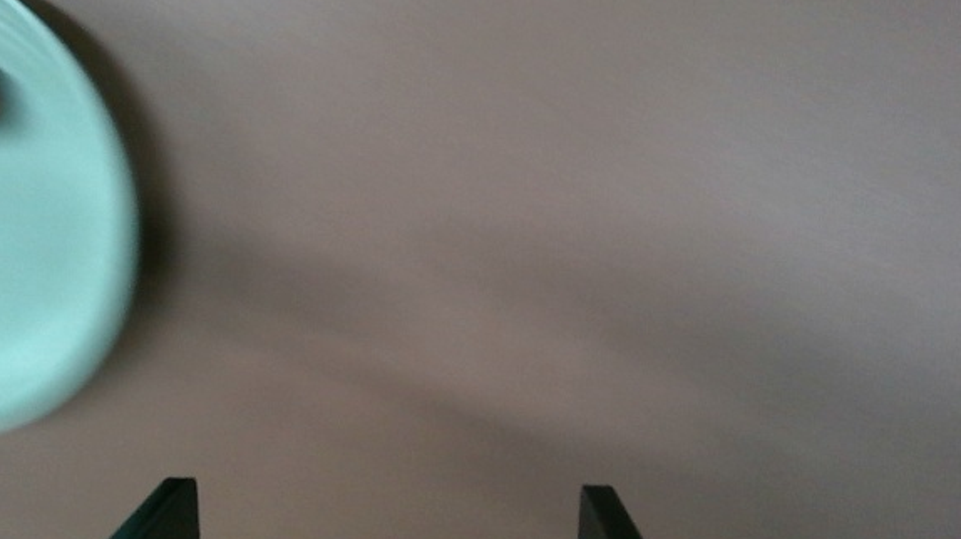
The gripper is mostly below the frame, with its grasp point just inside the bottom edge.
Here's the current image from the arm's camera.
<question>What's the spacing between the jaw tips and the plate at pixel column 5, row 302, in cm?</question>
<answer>22</answer>
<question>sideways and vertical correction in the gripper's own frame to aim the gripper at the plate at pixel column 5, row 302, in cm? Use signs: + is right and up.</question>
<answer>(-18, 4)</answer>
